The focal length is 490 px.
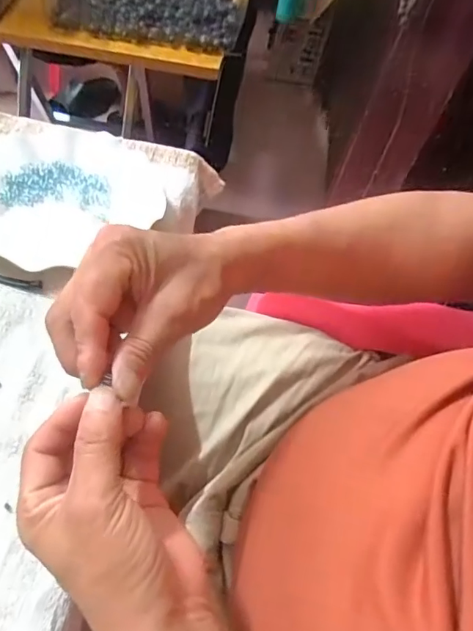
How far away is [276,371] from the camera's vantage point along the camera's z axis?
44.5 cm

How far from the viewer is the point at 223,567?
355 millimetres

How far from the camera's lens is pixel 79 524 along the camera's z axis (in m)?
0.212

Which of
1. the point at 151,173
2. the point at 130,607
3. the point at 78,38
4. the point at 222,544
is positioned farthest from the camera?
the point at 78,38

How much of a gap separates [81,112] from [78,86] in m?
0.077

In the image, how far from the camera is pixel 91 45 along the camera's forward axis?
66.4cm

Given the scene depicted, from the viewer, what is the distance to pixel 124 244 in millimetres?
260

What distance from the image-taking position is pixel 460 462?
0.800 ft

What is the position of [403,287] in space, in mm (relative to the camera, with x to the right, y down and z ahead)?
(117, -18, 387)

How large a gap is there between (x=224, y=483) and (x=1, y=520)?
0.570 feet

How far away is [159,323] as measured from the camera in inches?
10.43

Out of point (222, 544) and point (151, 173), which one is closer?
point (222, 544)

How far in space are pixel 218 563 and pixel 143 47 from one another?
64.3 centimetres

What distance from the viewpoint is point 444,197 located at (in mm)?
407

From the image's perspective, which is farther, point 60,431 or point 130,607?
point 60,431

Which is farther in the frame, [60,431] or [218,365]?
[218,365]

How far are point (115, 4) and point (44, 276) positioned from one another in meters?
0.505

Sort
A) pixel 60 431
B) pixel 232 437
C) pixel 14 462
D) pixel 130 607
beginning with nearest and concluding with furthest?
pixel 130 607, pixel 60 431, pixel 14 462, pixel 232 437

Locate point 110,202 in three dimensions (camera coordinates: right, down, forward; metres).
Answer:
(-0.124, -0.107, 0.473)

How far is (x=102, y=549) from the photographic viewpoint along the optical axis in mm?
207

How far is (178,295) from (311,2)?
61.96 inches

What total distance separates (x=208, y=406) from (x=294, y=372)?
0.080m

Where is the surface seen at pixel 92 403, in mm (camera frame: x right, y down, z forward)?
(-74, 46, 242)
